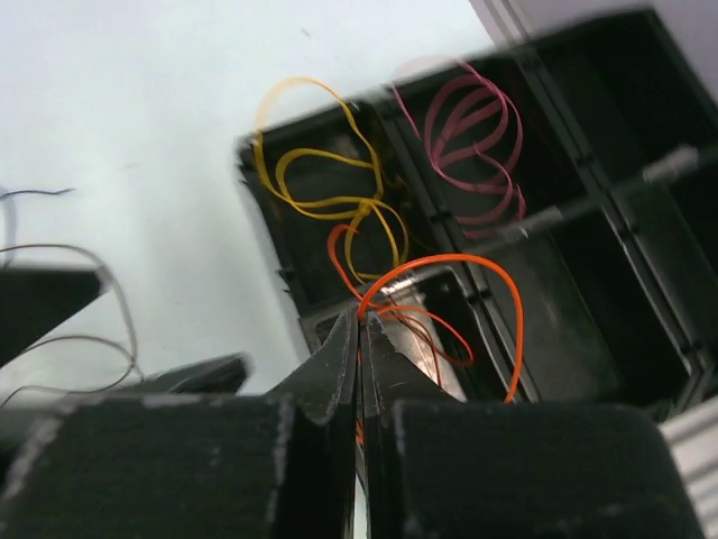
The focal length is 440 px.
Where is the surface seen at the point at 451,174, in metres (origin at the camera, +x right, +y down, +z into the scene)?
(0.080, -0.090, 0.403)

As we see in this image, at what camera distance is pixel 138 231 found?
0.394m

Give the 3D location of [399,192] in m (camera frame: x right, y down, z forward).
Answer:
(0.030, -0.066, 0.363)

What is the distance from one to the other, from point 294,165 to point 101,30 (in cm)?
25.1

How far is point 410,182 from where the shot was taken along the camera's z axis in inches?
12.79

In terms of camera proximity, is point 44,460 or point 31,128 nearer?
point 44,460

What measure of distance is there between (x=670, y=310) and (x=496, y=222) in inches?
5.88

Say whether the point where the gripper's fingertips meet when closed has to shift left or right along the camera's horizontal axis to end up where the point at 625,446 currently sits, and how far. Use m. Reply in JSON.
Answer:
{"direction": "right", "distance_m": 0.020}

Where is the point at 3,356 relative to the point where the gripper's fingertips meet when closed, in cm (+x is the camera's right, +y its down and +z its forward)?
(-15.3, 1.9, 3.6)

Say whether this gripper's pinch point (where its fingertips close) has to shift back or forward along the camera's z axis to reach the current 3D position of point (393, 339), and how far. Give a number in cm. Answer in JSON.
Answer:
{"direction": "forward", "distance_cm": 22.3}

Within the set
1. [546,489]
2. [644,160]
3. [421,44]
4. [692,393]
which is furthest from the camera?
[421,44]

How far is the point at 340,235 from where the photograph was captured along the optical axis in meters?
0.391

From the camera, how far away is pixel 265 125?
0.419 metres

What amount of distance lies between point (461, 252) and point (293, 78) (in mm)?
256

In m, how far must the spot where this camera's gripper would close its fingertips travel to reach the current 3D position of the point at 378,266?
0.238

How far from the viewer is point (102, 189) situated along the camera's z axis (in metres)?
0.402

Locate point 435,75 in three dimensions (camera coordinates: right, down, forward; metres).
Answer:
(0.063, -0.173, 0.385)

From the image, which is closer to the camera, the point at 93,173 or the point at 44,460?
the point at 44,460

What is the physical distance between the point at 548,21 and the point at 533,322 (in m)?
0.334

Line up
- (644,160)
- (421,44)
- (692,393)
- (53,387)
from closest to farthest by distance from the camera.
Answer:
(692,393) → (53,387) → (644,160) → (421,44)

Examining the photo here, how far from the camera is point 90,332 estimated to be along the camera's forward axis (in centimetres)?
37.4

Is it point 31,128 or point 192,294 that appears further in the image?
point 31,128

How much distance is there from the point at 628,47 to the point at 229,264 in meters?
0.403

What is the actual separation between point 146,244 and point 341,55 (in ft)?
0.858

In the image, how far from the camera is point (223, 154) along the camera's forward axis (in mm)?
411

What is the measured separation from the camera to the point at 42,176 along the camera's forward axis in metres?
0.404

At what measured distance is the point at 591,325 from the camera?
1.222 ft
